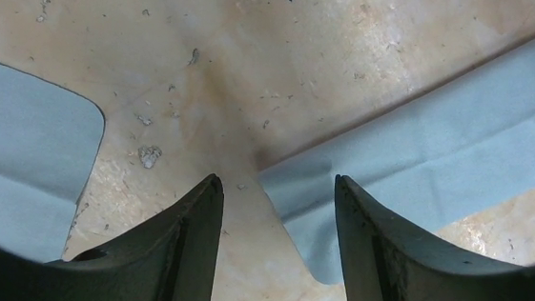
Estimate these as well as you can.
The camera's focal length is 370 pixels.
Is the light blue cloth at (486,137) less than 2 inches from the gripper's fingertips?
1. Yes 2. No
2.
